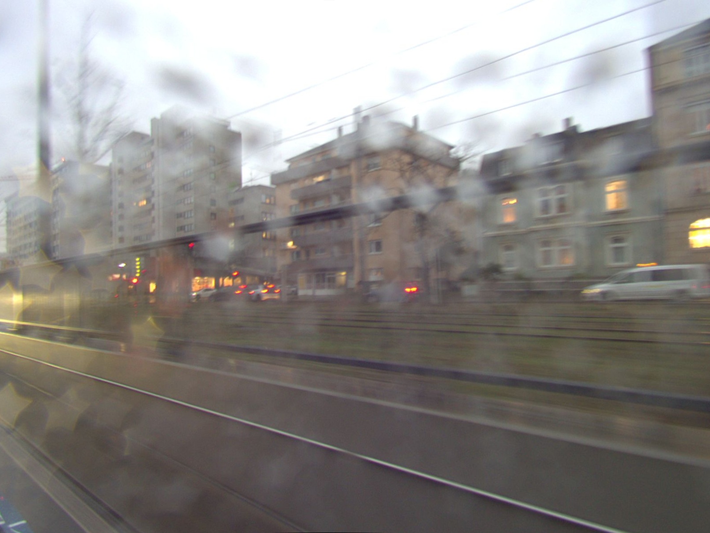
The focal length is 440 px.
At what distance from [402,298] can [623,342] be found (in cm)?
2242

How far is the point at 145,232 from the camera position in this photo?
64608 millimetres

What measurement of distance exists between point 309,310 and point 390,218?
2648 cm

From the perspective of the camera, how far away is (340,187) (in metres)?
47.3

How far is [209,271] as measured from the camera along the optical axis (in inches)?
2884

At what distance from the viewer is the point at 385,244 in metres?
43.6

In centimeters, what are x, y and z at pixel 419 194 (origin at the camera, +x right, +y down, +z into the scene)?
(664, -726, 4640)

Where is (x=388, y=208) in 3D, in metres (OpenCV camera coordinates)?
(3.19, -5.54, 43.35)

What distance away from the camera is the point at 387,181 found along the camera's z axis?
43.5 m

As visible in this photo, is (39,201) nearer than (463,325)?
No

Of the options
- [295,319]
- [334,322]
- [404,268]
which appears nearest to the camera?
[334,322]

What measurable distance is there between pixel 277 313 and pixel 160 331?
6487 millimetres

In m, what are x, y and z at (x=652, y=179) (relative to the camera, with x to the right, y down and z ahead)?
(20.17, -5.77, 31.19)

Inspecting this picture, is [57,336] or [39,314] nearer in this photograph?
[39,314]

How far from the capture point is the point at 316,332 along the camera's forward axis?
351 inches

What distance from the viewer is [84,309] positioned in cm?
886

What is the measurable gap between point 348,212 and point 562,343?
41252 millimetres

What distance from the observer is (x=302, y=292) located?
53.6m

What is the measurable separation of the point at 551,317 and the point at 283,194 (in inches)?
1876

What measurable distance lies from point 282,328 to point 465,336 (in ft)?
14.1

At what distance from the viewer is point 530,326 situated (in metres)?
9.05

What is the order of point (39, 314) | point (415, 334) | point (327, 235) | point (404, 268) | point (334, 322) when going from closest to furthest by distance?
point (39, 314)
point (415, 334)
point (334, 322)
point (404, 268)
point (327, 235)

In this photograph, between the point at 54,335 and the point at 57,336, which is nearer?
the point at 57,336
